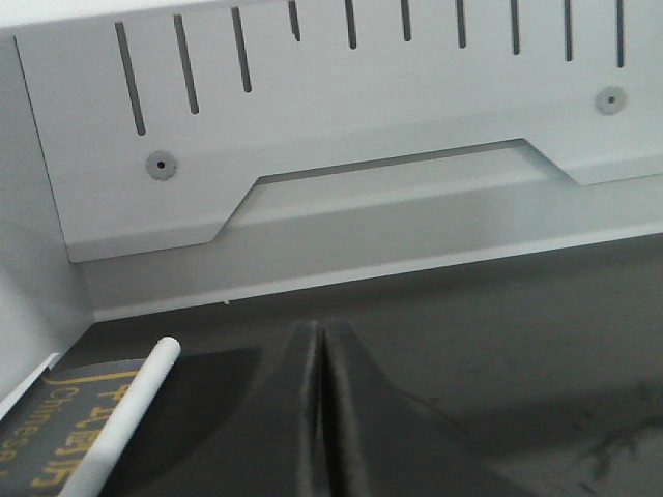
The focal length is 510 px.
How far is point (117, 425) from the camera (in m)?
0.56
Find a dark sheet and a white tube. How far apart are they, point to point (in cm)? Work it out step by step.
Dark sheet: pixel (53, 439), depth ≈ 60.6 cm
White tube: pixel (119, 418), depth ≈ 56.9 cm
Difference across the image ≈ 9.9 cm
Depth difference = 60.6 − 56.9 = 3.7 cm
Distance = √(difference across the image² + depth difference²) = √(9.9² + 3.7²) = 10.6 cm
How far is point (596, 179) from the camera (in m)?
1.00
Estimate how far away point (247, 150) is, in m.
0.93
